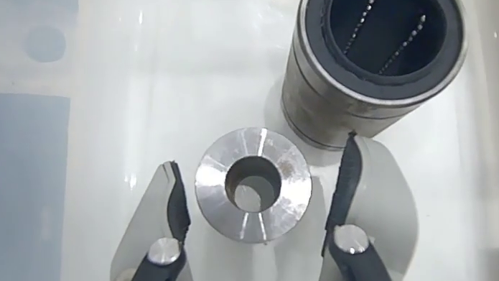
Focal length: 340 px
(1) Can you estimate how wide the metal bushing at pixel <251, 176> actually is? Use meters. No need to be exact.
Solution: 0.04 meters
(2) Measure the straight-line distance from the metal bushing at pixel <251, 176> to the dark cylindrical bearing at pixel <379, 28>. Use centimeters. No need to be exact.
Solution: Approximately 7 centimeters.
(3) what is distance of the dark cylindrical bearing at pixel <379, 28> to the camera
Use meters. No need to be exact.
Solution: Maybe 0.12 meters.
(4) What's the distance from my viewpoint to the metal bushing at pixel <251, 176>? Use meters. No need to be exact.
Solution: I'd say 0.12 meters.
